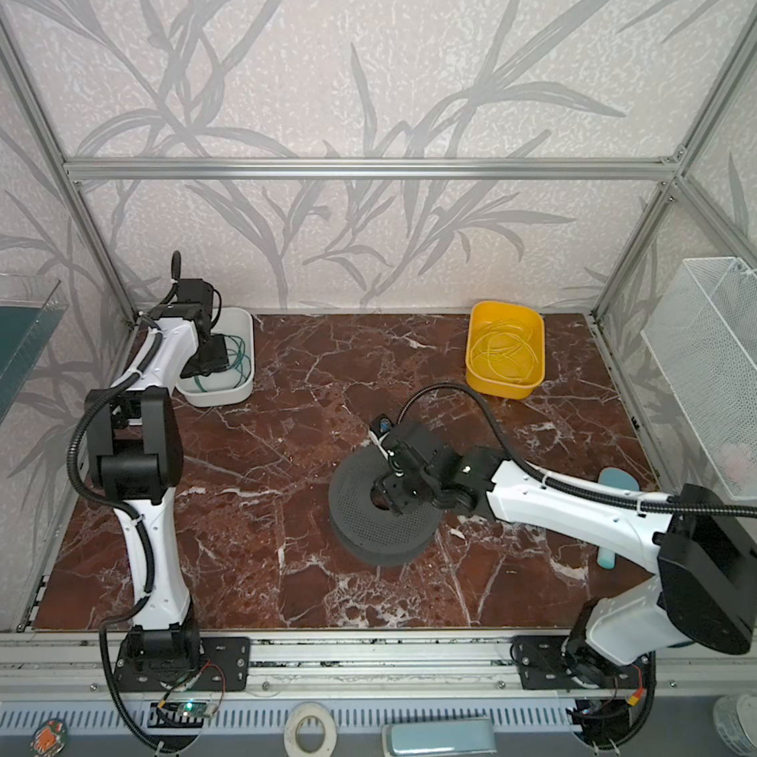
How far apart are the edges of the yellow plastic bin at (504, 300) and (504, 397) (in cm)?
25.0
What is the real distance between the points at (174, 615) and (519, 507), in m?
0.458
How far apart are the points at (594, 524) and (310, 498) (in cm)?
54.7
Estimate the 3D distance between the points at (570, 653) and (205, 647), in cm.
53.4
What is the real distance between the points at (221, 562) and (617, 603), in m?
0.604
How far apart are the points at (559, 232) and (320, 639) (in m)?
0.958
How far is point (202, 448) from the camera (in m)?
0.998
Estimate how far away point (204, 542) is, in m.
0.877
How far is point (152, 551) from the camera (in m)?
0.610
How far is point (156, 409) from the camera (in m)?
0.571
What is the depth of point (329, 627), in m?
0.789
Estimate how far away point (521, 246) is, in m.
1.144
